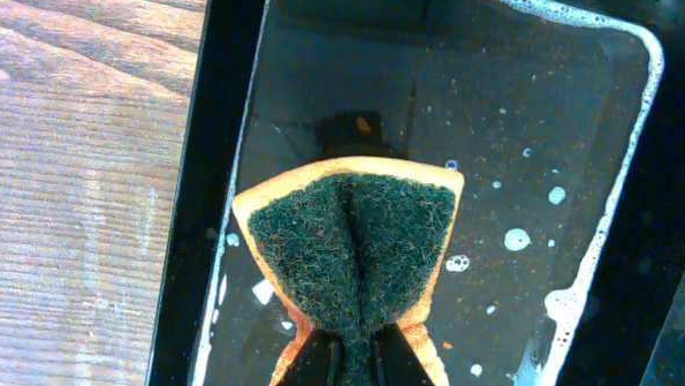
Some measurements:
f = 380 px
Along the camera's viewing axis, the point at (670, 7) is 13.9 cm out.
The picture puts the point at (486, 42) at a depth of 15.6 cm.
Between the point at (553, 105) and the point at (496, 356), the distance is 12.1 cm.
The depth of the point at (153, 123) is 16.7 cm.
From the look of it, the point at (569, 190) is 16.5 cm from the camera.
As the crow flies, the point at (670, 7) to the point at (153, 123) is 21.5 cm.
